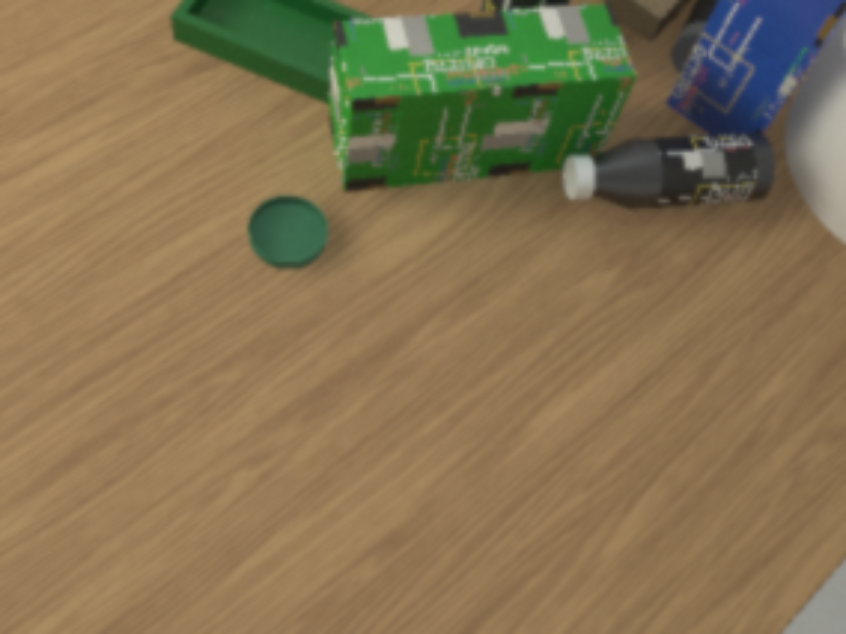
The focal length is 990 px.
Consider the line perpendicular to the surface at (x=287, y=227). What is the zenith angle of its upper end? 0°.
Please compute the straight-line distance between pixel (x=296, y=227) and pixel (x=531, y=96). 0.184 m.
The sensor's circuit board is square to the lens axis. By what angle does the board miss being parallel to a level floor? 28°.
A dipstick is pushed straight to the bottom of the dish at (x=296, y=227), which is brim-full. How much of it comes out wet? 0.009 m.
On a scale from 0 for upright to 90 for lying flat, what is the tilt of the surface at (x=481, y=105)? 1°.
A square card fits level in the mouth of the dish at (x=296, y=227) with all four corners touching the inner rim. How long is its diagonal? 0.052 m.
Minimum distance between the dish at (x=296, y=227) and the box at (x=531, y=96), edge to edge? 0.027 m.
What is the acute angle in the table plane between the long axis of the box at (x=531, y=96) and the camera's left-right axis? 12°.
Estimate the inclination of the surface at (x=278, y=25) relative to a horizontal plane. 0°.
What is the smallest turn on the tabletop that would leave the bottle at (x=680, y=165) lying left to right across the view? 9°.
